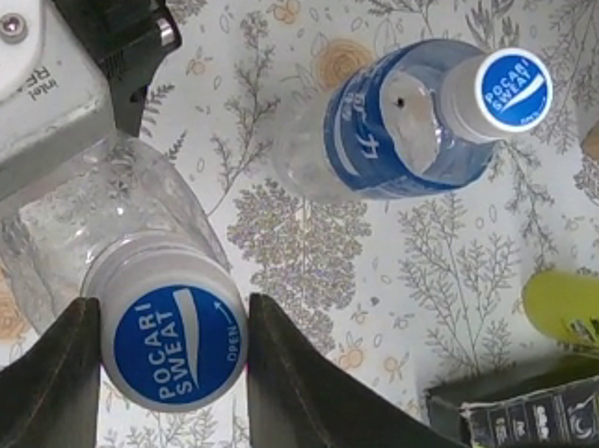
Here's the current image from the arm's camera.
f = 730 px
Question: The spot at <531, 244> farther than the spot at <508, 84> by? Answer in inches. Use a full sentence.
Answer: The front-to-back separation from the spot at <508, 84> back to the spot at <531, 244> is 9.6 inches.

Question: Can you measure the spot at <531, 244> to the spot at <508, 84>? Answer in inches. Use a full sentence.
Answer: The real-world distance between the spot at <531, 244> and the spot at <508, 84> is approximately 10.4 inches.

Question: What's the distance between the spot at <118, 437> and the spot at <417, 313>? Answer in inches. Use a full sentence.
Answer: Going straight from the spot at <118, 437> to the spot at <417, 313> covers 7.9 inches.

Question: which one closer to camera, the spot at <306, 60> or the spot at <41, 8>? Use a full sentence.
Answer: Of the spot at <306, 60> and the spot at <41, 8>, the one in front from the camera's view is the spot at <41, 8>.

Question: I'd like the distance from the camera to the spot at <118, 437>. Answer in inches. Use a full sentence.
Answer: The distance between the lens and the spot at <118, 437> is 16.6 inches.

